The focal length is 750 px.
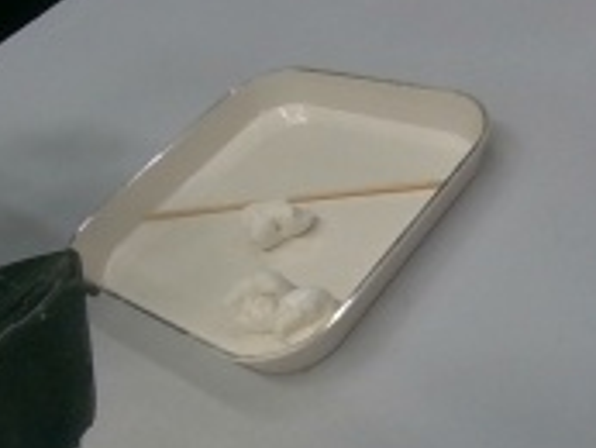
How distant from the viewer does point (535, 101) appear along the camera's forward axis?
322 millimetres

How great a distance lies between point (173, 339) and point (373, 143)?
4.87 inches

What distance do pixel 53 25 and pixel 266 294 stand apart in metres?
0.42

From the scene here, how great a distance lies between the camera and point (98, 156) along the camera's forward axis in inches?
16.80

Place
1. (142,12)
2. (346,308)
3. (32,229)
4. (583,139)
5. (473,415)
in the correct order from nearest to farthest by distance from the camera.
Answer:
(473,415) < (346,308) < (583,139) < (32,229) < (142,12)

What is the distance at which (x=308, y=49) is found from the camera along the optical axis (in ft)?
1.42

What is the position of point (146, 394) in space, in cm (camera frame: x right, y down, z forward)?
(-5.4, 6.2, 28.0)

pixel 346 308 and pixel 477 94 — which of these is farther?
pixel 477 94

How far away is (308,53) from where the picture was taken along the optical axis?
42.9 centimetres

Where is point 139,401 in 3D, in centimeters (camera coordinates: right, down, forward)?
(-5.7, 6.5, 27.9)

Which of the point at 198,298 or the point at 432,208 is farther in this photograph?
the point at 198,298

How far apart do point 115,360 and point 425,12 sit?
0.25 m

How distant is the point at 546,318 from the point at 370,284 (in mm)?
60

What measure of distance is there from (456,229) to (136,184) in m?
0.16

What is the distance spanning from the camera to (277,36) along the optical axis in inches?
18.13

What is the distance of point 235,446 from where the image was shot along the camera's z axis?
0.25 meters

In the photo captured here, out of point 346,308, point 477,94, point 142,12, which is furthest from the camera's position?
point 142,12

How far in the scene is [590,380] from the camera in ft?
0.71

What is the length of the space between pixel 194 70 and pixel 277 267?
20.3cm

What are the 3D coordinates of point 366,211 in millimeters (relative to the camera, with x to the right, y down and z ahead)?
(29, -5, 307)

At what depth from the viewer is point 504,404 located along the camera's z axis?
221 mm

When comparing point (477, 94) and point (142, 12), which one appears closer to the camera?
point (477, 94)

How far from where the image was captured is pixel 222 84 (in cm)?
44.0
